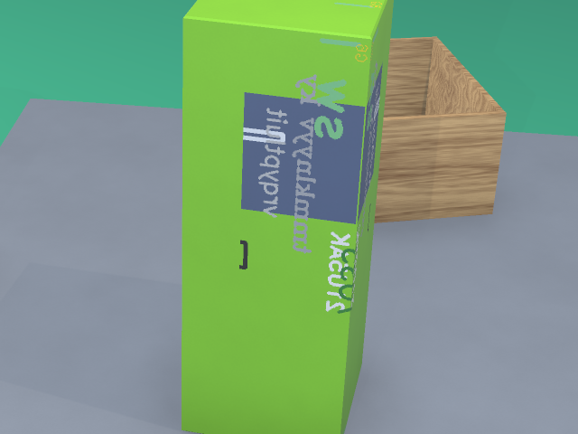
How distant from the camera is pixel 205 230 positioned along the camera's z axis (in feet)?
1.714

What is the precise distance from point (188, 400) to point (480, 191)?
0.886 ft

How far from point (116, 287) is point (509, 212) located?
24.9cm

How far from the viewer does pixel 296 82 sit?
48.3cm

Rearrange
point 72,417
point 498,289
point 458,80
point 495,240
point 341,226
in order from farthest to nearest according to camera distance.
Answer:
point 458,80, point 495,240, point 498,289, point 72,417, point 341,226

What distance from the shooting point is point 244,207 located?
51.4 centimetres

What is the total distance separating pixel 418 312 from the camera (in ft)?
2.201

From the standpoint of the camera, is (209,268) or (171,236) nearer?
(209,268)

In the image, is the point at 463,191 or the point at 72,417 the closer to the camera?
the point at 72,417

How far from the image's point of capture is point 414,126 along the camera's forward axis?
72.8 centimetres

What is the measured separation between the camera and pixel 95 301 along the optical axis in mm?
666

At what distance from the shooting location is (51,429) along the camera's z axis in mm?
572

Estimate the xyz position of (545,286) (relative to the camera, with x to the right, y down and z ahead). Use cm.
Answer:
(14.1, 3.8, 70.0)

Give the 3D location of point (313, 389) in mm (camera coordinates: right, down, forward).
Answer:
(11, 75, 550)

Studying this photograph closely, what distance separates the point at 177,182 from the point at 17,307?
0.164m

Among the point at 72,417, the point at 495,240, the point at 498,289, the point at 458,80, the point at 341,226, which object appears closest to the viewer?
the point at 341,226

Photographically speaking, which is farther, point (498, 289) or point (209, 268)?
point (498, 289)

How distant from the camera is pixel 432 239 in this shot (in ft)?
2.429

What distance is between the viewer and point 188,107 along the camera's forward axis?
497 mm

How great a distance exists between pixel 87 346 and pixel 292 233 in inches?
6.46

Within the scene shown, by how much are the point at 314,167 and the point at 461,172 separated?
26.8 centimetres

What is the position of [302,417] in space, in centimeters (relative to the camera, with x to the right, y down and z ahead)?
(0.6, 8.8, 55.8)

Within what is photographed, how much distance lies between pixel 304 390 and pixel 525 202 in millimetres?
287
